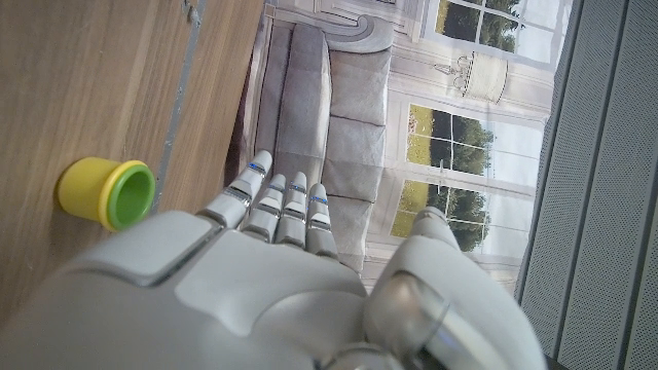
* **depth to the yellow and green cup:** 171 mm
